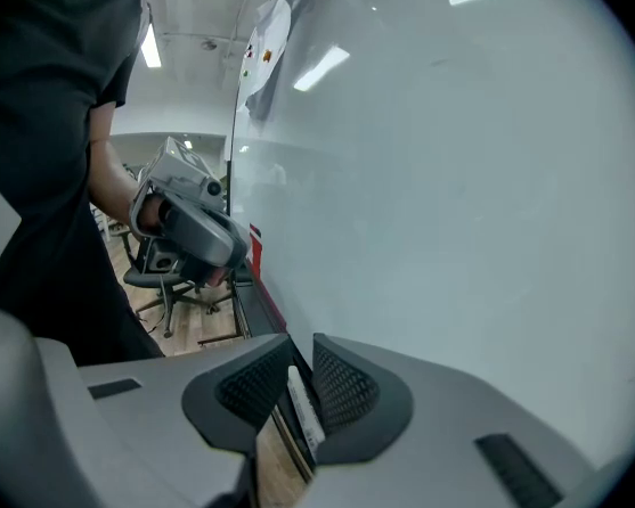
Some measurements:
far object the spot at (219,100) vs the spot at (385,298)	spot at (219,100)
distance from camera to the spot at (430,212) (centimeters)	7.6
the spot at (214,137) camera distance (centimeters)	268.6
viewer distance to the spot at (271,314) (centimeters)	25.8
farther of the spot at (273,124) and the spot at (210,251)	spot at (273,124)
